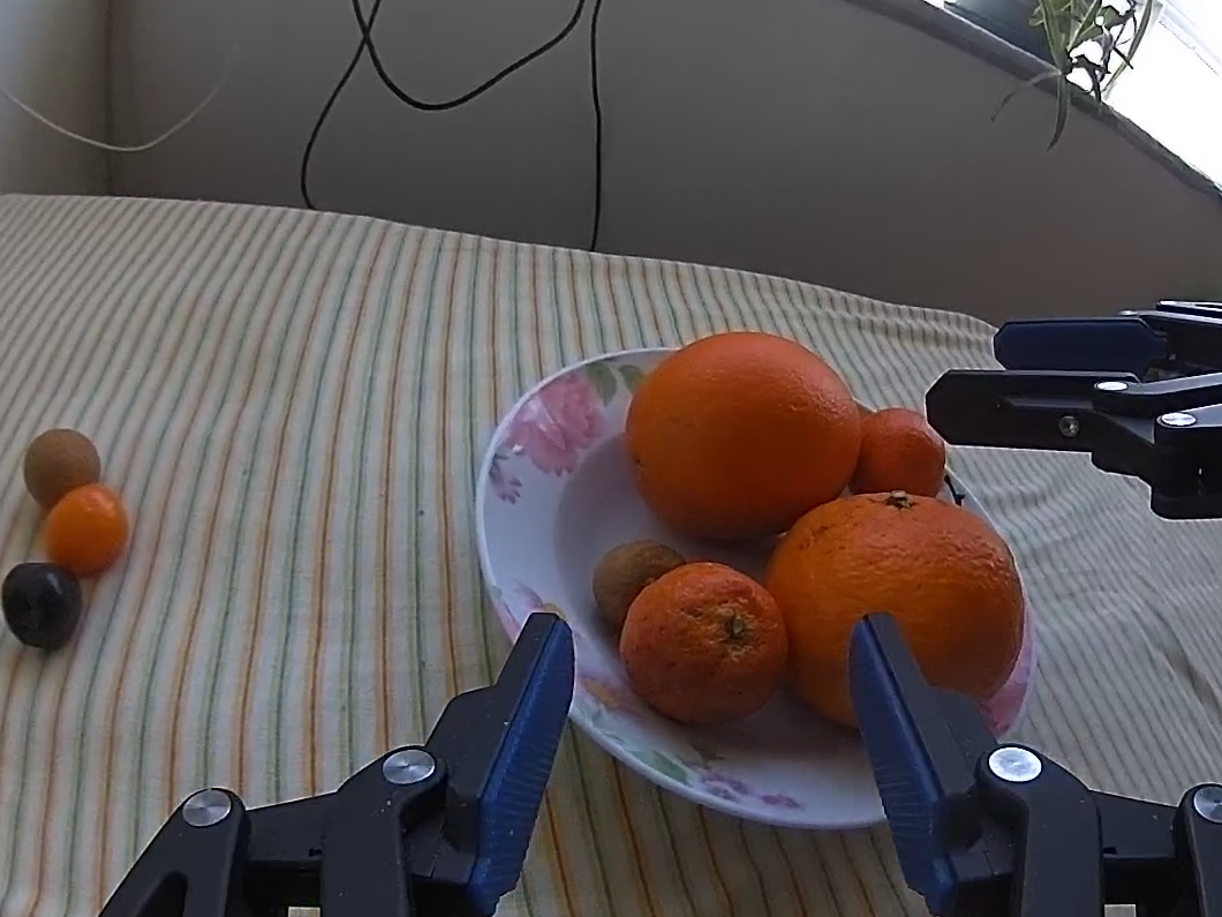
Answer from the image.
[request] Getting the striped cloth near column 264, row 373 to the mandarin means moving it which way on screen, right or left?
[reply] Right.
[request] Answer right or left: where is the bigger orange near column 742, row 430 relative to the bowl near column 541, row 476 in the photo?
[reply] Right.
[request] In the image, to move the mandarin to the bigger orange near column 742, row 430, is the direction down or up?
[reply] Up.
[request] Looking from the mandarin in the image, is the striped cloth near column 264, row 373 up or down?
[reply] Up.
[request] If someone slid the bowl near column 541, row 476 over to the mandarin, would it travel up or down in the frame?
[reply] Down.
